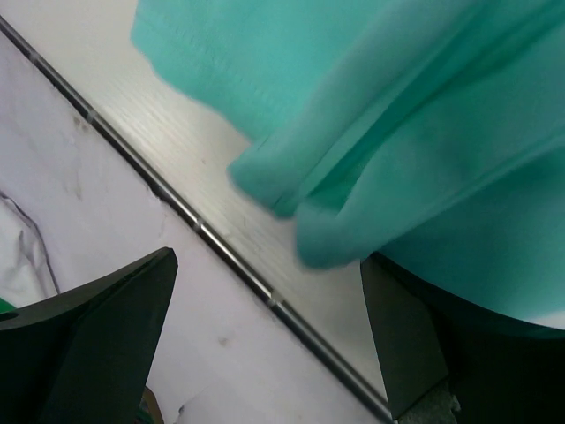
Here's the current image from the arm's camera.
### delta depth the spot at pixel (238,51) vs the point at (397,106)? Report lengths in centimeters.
by 2.8 centimeters

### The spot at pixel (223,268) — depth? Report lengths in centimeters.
Maybe 21.4 centimeters.

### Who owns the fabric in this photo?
The photo can't show who owns it, so I can't tell.

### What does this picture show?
A gripper's two dark fingers are near a folded piece of teal fabric on a pale surface crossed by a dark, narrow strip, with some white and green items at the left edge.

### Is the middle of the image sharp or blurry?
Rather blurry

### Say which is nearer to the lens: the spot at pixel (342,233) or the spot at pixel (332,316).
It looks like the spot at pixel (342,233) is nearer.

